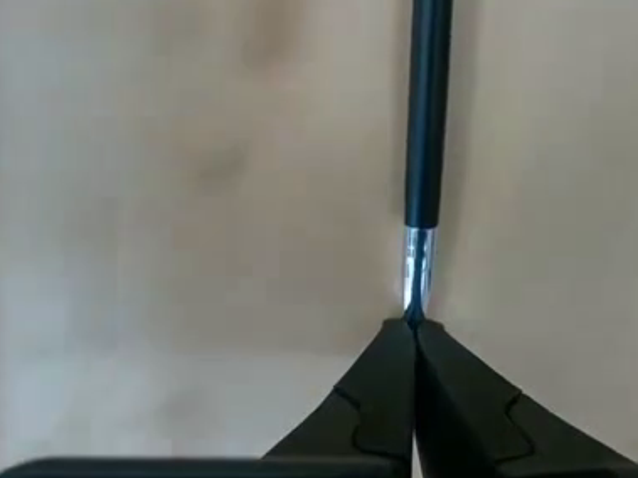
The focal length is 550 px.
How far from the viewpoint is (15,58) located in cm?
7.7

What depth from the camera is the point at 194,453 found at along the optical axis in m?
0.102

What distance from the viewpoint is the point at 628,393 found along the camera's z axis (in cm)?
12.2

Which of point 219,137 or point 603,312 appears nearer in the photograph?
point 219,137

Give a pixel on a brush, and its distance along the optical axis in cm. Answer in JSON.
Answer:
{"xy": [426, 106], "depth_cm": 9.0}

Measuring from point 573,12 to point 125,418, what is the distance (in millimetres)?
104

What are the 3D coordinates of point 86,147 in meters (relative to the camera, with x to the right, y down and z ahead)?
(-0.033, -0.013, 0.082)

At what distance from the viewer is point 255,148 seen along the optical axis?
0.087 meters

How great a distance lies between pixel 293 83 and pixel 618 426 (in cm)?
11.1

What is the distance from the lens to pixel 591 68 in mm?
94

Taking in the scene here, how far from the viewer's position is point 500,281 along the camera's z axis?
0.104m

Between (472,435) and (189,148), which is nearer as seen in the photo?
(472,435)

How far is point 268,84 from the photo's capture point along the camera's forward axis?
0.276 ft

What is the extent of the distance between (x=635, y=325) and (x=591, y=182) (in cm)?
3.8

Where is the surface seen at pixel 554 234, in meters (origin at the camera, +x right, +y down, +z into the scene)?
(0.046, -0.001, 0.104)

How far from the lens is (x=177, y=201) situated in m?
0.087

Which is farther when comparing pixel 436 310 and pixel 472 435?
pixel 436 310
